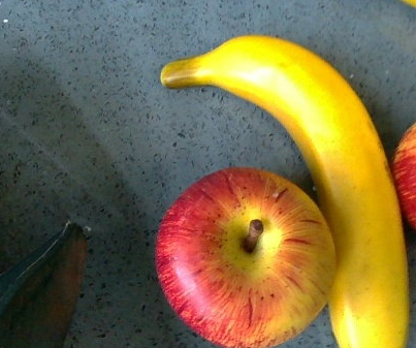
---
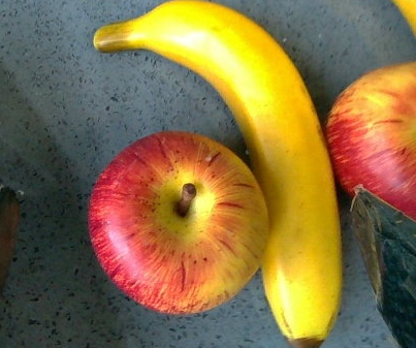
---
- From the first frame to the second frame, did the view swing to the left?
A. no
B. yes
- A.
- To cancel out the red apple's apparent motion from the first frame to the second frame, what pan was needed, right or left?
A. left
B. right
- A.
